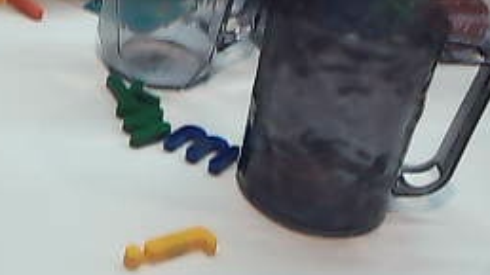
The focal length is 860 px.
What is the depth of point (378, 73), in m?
0.348
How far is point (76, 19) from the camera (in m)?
0.543
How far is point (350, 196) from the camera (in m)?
0.377
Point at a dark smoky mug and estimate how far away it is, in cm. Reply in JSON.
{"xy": [356, 44], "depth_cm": 34.4}
